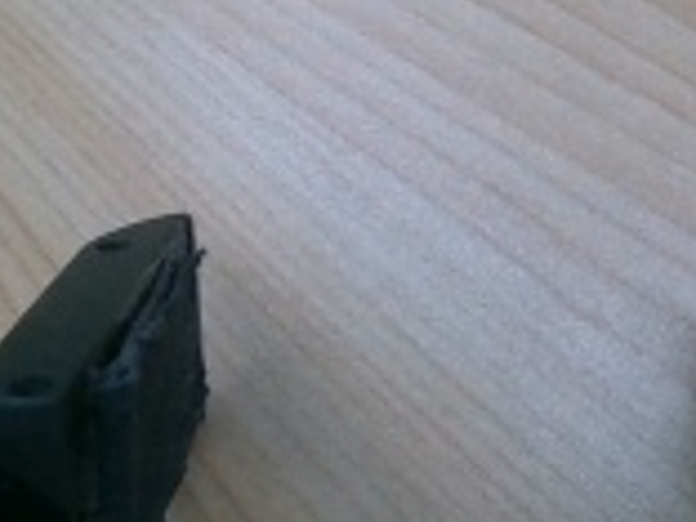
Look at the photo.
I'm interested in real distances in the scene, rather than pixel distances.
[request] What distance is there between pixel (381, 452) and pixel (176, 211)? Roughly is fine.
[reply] 4 centimetres
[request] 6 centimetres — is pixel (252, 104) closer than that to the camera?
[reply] no
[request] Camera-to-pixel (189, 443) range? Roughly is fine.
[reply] 10 centimetres
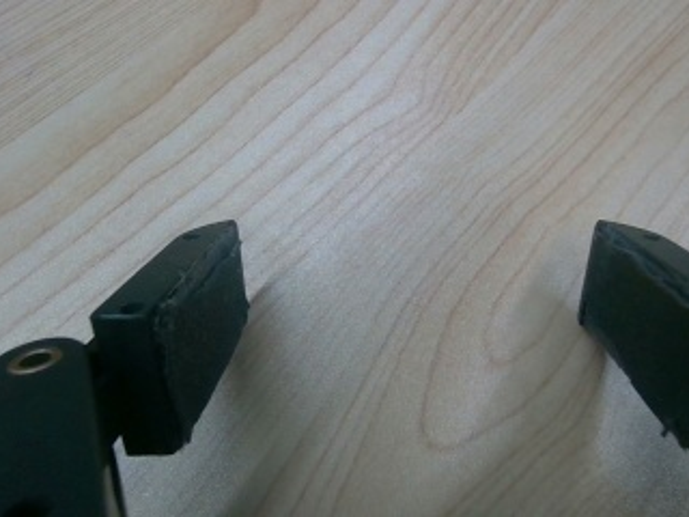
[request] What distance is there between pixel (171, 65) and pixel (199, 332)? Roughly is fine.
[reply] 10 centimetres
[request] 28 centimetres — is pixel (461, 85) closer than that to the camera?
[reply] yes
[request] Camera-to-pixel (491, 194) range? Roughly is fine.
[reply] 12 centimetres
